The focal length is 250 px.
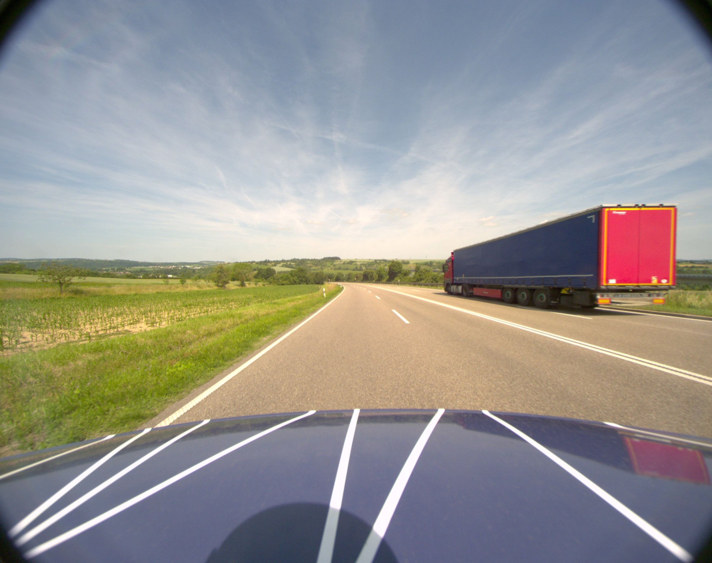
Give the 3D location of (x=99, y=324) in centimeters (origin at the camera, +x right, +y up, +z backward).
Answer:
(-1240, -195, -1201)

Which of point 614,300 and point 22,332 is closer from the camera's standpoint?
point 614,300

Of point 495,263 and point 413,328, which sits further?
point 495,263

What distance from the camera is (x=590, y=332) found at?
726 cm

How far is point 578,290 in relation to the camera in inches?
381

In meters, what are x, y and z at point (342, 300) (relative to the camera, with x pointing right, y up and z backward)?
(-1.25, -1.39, -21.46)

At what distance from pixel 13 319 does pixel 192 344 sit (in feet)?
44.3

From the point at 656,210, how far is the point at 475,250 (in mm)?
11390

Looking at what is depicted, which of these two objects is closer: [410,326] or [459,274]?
[410,326]

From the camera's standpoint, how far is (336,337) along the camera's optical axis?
7.47m

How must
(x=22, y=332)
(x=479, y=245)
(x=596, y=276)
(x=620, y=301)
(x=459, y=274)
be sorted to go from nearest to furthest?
(x=620, y=301), (x=596, y=276), (x=22, y=332), (x=479, y=245), (x=459, y=274)

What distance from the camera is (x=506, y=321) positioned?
924 cm

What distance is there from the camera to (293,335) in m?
7.98

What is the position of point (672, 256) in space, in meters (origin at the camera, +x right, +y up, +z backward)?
(8.60, 0.76, -6.83)

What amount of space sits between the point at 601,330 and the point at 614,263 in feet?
8.48

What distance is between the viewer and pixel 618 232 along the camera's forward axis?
820cm

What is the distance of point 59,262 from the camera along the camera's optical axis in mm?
32448

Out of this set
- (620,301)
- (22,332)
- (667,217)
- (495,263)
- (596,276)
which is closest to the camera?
(667,217)

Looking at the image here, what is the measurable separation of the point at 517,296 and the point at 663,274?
649 cm

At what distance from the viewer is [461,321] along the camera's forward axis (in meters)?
9.57

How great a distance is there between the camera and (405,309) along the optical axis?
13756mm

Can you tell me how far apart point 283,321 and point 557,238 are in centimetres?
1217

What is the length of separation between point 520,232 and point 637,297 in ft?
19.4
